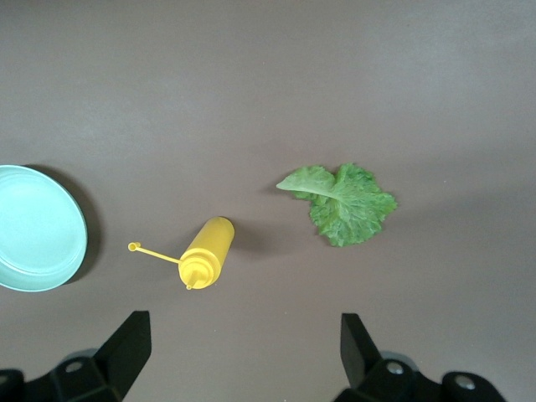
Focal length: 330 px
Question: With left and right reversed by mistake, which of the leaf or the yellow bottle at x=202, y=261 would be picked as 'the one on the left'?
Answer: The leaf.

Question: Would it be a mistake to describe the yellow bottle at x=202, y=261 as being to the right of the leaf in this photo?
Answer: Yes.

